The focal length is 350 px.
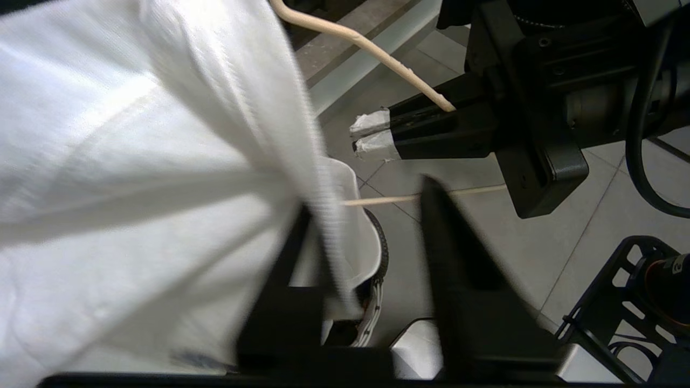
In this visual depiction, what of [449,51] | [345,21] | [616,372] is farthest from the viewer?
[449,51]

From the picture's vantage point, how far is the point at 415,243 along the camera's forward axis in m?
0.990

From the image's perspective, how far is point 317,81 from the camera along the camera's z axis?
3.043 feet

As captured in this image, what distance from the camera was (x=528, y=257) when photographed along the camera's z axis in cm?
101.8

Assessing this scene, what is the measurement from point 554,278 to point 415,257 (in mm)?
411

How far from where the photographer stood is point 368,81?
1211 millimetres

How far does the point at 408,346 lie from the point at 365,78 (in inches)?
34.07

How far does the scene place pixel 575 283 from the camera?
0.990 m

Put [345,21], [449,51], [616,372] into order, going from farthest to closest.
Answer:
1. [449,51]
2. [345,21]
3. [616,372]

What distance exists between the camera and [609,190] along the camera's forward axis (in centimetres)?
113.2

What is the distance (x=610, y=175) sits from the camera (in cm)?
115.4

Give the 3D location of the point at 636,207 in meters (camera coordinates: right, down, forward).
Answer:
(0.929, 0.029, 1.108)

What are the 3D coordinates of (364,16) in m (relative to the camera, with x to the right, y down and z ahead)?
(0.055, -0.540, 1.037)

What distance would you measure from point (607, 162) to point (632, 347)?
0.924 meters

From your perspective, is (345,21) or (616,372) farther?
(345,21)

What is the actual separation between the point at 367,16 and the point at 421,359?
92.9 cm

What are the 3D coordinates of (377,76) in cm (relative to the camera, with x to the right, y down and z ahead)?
(11.1, -43.2, 124.2)

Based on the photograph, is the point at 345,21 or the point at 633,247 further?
the point at 345,21

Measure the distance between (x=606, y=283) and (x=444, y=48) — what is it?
1100 mm

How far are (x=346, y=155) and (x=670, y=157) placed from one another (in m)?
1.122

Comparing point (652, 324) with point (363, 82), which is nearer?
point (652, 324)

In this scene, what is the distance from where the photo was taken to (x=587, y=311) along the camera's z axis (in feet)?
1.571

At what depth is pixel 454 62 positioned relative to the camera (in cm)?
131.3
